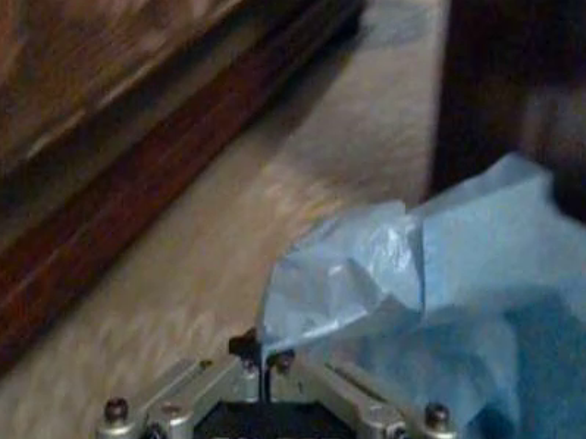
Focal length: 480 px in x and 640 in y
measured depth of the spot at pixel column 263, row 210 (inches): 32.5
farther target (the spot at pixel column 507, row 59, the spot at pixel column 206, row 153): spot at pixel column 206, row 153
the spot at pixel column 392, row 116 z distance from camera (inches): 40.1
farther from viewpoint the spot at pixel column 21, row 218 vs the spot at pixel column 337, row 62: spot at pixel column 337, row 62
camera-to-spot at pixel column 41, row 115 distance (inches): 16.2
